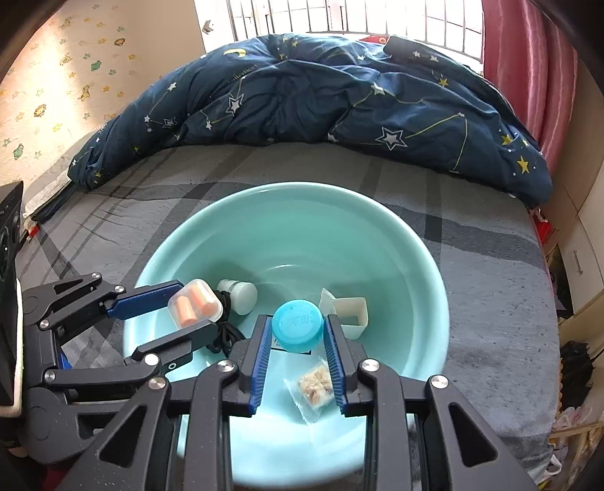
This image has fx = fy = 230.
1. Which is closer: the dark blue star-print quilt at (321, 94), the spot at pixel (359, 393)?
spot at pixel (359, 393)
2. Camera-to-snack packet at (314, 383) range? (in inches) Just the number.
7
3. Need depth of the spot at pixel (219, 214) from the camera. (in inches) Just the number.
10
4. the depth at the round blue cap at (298, 326)? (in inches) Just the number.
5
5. The spot at pixel (118, 205) is less than 8 in from camera, true? (yes/no)
no
